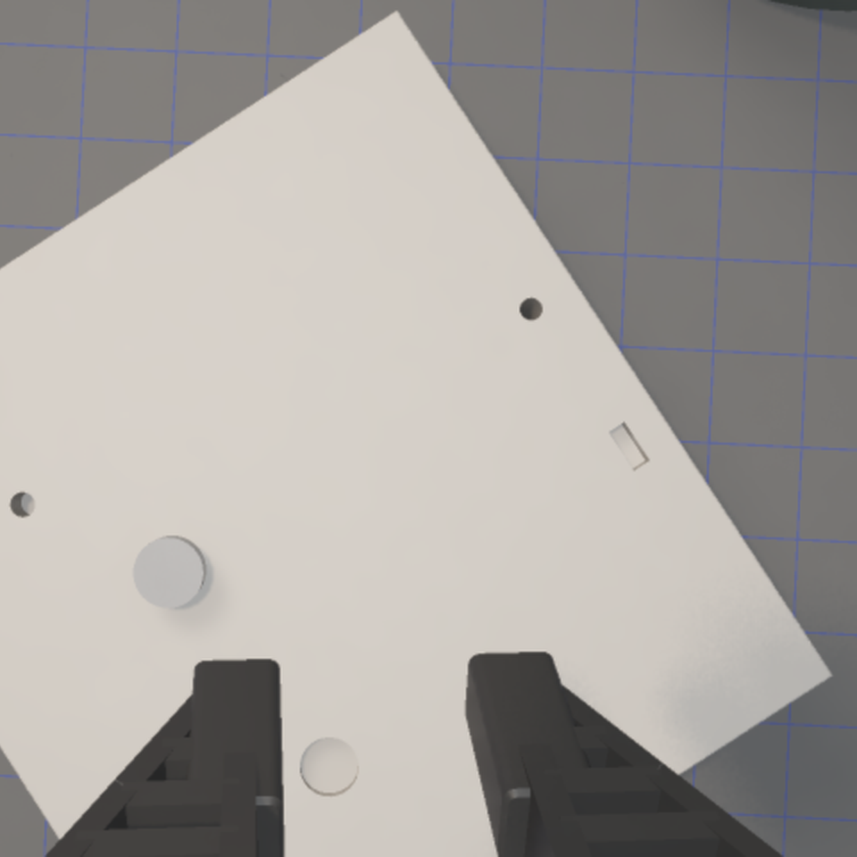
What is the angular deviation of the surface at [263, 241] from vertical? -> about 90 degrees
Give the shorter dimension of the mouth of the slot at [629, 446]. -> about 0.2 inches
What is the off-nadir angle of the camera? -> about 5 degrees
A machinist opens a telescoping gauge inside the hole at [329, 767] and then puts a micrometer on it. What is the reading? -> about 0.6 inches
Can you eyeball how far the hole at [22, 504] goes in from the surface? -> about 0.5 inches
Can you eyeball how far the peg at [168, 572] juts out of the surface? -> about 0.3 inches
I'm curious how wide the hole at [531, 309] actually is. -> about 0.2 inches
